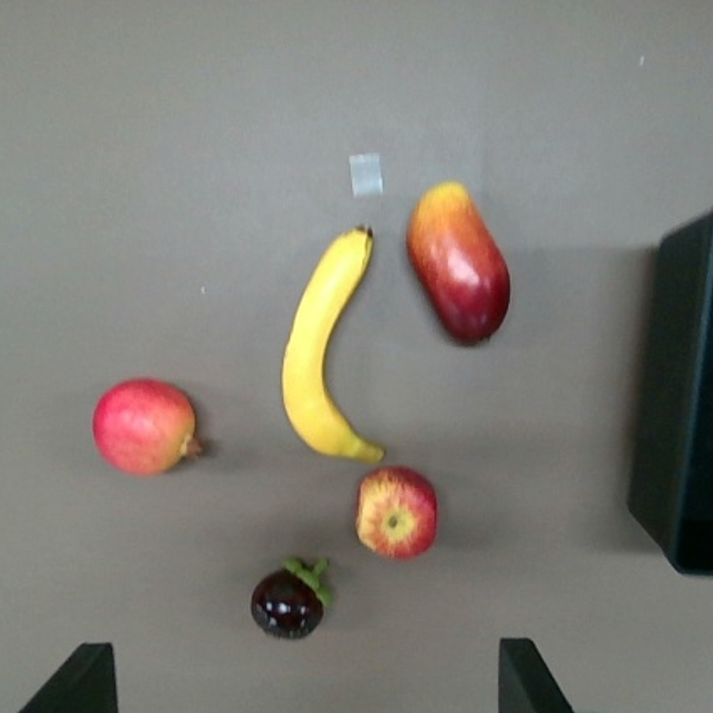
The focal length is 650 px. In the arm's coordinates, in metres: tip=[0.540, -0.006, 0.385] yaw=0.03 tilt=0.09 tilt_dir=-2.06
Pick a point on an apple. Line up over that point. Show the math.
Apple: pixel (398, 512)
Going straight down, the gripper lands at: (362, 404)
Gap right in the picture: about 0.029 m
Gap up in the picture: about -0.075 m
Picture right, in the arm's axes = (cos(yaw), sin(yaw)) = (cos(0.03), sin(0.03)) = (1.000, 0.030)
Picture up, in the arm's axes = (-sin(yaw), cos(yaw)) = (-0.030, 1.000)
Move = gap right * picture right + gap up * picture up = 0.029 * (1.000, 0.030) + (-0.075) * (-0.030, 1.000) = (0.031, -0.074) m
New position = tip + move = (0.540, -0.006) + (0.031, -0.074) = (0.571, -0.080) m
Distance to move = sqrt(0.031^2 + (-0.074)^2) = 0.080 m
Lined up before moving (within 0.02 m)? 0.080 >= 0.02, so no
